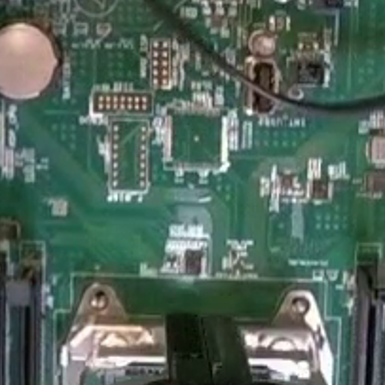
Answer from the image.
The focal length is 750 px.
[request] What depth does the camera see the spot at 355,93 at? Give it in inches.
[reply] 8.1 inches
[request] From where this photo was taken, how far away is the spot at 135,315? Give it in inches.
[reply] 8.4 inches
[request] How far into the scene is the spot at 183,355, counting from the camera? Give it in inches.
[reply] 5.3 inches
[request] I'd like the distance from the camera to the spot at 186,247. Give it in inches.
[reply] 8.3 inches
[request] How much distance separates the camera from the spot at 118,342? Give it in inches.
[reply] 8.2 inches
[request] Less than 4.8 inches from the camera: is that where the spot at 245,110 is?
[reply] No
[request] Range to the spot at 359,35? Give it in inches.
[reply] 8.0 inches
